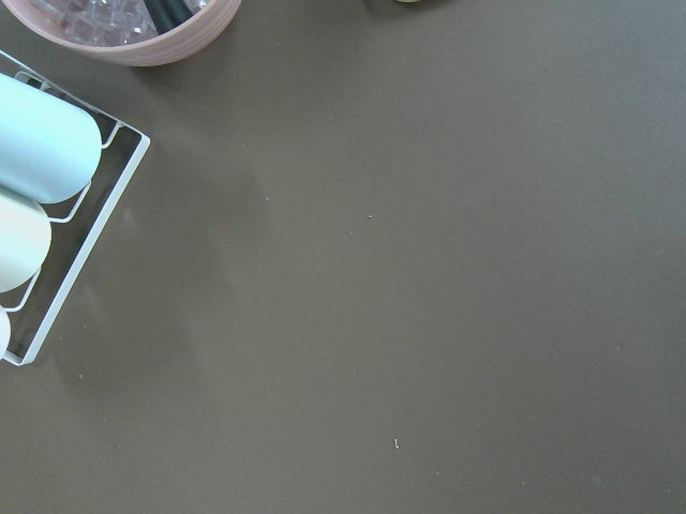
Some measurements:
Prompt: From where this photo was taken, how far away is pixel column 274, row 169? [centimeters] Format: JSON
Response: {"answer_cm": 42.8}

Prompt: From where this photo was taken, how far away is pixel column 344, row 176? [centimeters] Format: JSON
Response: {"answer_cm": 42.5}

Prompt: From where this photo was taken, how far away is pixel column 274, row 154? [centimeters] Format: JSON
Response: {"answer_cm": 42.9}

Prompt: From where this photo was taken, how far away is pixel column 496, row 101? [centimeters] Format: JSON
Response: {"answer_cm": 42.3}

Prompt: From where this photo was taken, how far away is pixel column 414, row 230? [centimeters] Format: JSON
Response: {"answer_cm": 42.0}

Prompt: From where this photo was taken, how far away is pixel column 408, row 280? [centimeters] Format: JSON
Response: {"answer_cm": 41.8}

